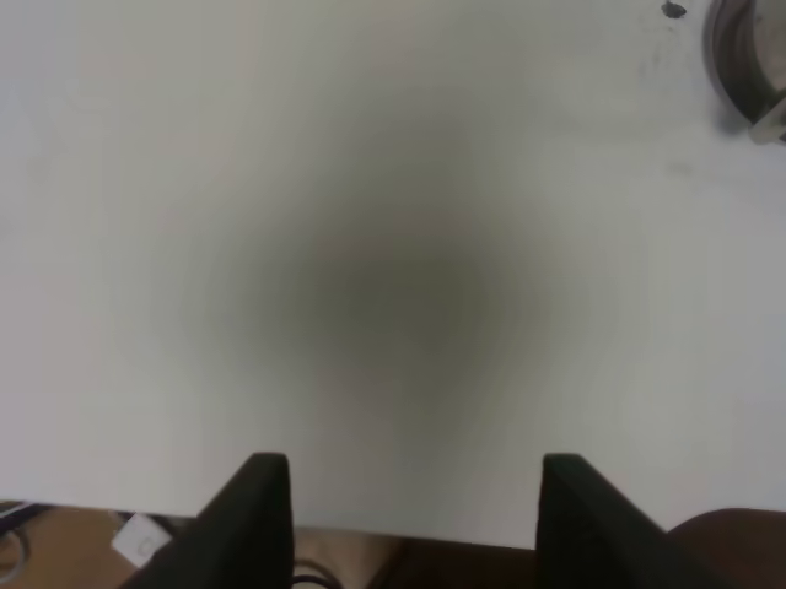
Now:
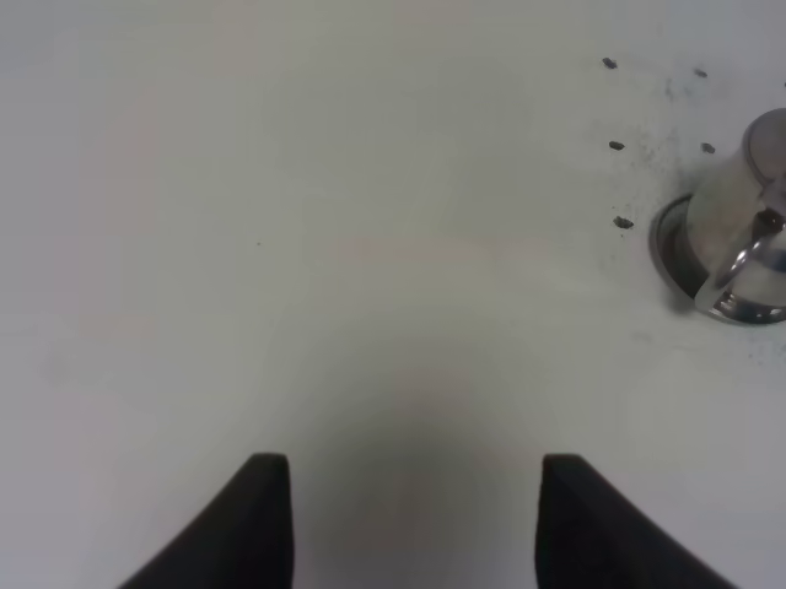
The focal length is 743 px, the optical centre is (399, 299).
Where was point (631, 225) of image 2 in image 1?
[683, 12]
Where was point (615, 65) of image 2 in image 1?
out of view
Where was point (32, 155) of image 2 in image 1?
out of view
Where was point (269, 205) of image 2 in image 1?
out of view
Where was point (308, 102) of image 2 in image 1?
out of view
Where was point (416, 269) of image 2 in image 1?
[412, 92]
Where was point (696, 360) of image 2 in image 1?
[744, 194]
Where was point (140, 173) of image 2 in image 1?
out of view
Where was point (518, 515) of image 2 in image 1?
[524, 389]
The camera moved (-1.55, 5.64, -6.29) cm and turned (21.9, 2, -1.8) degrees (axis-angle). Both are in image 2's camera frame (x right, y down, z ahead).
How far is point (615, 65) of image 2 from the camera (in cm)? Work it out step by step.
Match in image 1: out of view, so can't triangulate
Estimated depth: about 53.0 cm
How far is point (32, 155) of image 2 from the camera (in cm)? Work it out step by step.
Match in image 1: out of view, so can't triangulate
Estimated depth: about 42.8 cm
